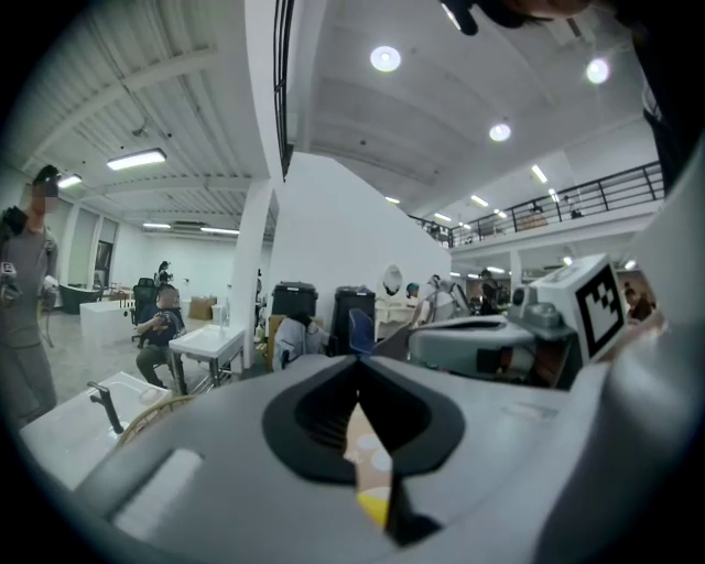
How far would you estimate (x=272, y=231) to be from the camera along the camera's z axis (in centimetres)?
429.7

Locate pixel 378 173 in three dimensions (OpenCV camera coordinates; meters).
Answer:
(1.014, -3.982, 5.939)

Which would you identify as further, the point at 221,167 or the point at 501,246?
the point at 501,246

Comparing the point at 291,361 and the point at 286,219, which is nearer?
the point at 291,361

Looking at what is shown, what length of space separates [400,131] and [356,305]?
526.0 centimetres

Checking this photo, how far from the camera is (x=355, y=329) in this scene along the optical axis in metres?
1.704

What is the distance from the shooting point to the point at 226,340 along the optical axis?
1195mm

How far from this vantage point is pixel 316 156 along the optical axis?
286.6 cm

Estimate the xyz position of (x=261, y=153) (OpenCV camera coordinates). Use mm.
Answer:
(-929, -1228, 1344)

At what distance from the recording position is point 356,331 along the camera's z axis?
5.668 ft

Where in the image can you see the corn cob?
[375,506]

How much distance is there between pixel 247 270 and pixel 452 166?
6.969 metres

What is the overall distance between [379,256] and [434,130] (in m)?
4.326

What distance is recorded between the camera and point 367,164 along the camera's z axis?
18.284ft

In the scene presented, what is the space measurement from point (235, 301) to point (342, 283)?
166.8 centimetres

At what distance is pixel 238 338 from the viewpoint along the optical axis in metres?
1.424

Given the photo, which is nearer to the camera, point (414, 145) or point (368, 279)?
point (368, 279)

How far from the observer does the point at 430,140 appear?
4.048 metres
